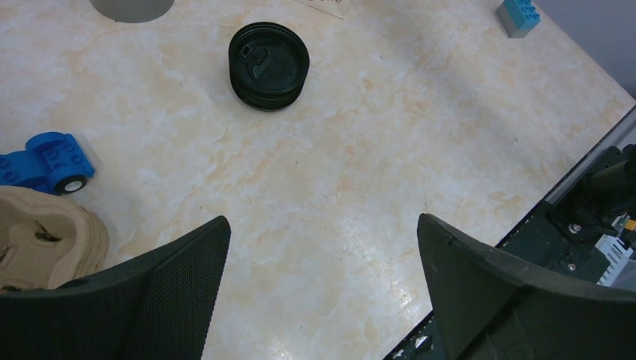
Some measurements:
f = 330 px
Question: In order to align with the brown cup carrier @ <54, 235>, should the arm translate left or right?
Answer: Left.

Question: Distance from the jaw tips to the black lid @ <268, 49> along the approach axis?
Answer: 0.285 m.

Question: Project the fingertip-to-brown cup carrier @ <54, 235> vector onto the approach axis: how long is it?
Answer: 0.062 m.

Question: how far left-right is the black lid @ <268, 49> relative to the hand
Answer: Left 0.066 m.

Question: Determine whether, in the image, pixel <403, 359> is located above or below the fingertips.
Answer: Below.

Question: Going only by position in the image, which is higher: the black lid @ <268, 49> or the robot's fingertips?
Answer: The black lid @ <268, 49>.

